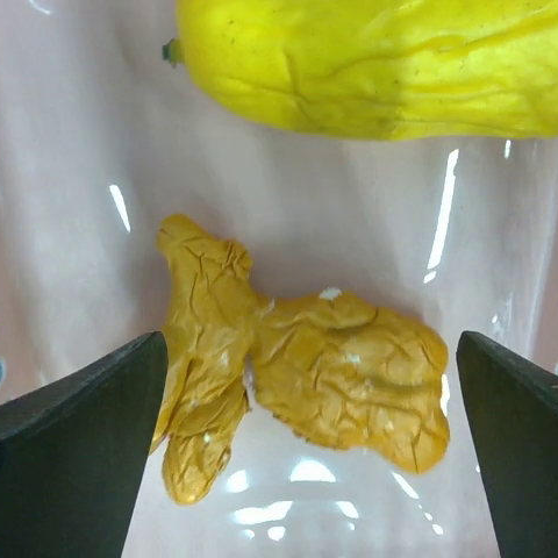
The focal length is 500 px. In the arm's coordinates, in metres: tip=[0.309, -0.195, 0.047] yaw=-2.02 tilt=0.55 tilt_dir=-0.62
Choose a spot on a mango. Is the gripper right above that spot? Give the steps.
Mango: at (400, 59)
Going straight down, the gripper lands at: (305, 314)
Offset right in the picture ≈ 0.020 m
Offset up in the picture ≈ 0.076 m
Picture right, in the arm's axes = (cos(yaw), sin(yaw)) = (cos(-2.02), sin(-2.02)) = (-0.434, -0.901)
Picture up, in the arm's axes = (-sin(yaw), cos(yaw)) = (0.901, -0.434)
Move = offset right · picture right + offset up · picture up = 0.020 · (-0.434, -0.901) + 0.076 · (0.901, -0.434) = (0.060, -0.051) m
Goal = tip + move = (0.309, -0.195) + (0.060, -0.051) = (0.369, -0.246) m
Distance to move = √(0.060² + (-0.051)²) = 0.079 m
Lined up (within 0.02 m)? 0.079 ≥ 0.02, so no
